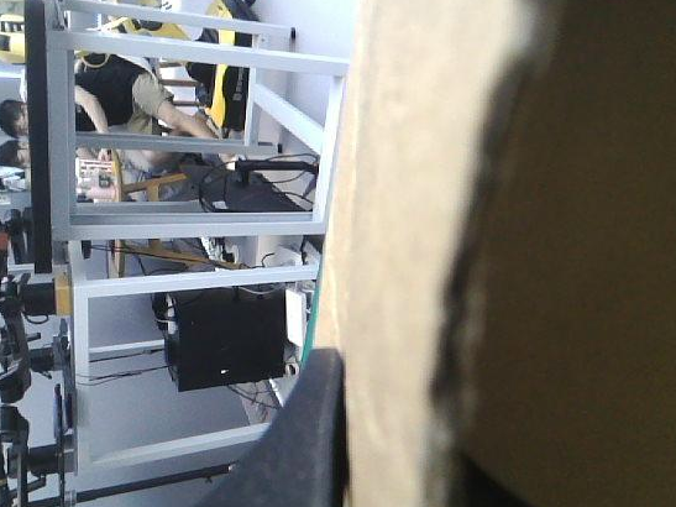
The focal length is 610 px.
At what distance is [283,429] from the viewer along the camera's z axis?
8.7 cm

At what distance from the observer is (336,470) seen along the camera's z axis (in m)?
0.087

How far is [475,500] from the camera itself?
0.226 feet

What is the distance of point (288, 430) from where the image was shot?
0.087 metres

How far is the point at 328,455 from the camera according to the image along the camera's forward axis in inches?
3.16

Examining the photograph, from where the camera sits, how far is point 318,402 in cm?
9.4

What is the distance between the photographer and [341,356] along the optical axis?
108mm
